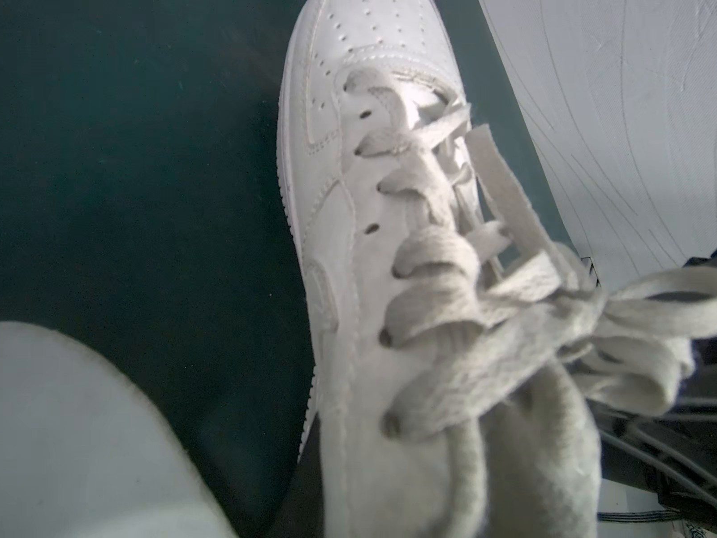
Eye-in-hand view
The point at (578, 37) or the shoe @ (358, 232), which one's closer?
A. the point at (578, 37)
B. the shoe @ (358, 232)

B.

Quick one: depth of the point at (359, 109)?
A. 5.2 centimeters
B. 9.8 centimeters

B.

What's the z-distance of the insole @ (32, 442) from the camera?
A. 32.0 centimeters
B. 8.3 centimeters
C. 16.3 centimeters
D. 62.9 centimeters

B.

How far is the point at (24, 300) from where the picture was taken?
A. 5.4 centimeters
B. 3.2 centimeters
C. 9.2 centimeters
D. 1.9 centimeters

C.

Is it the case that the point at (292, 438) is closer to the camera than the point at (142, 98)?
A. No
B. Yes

A.

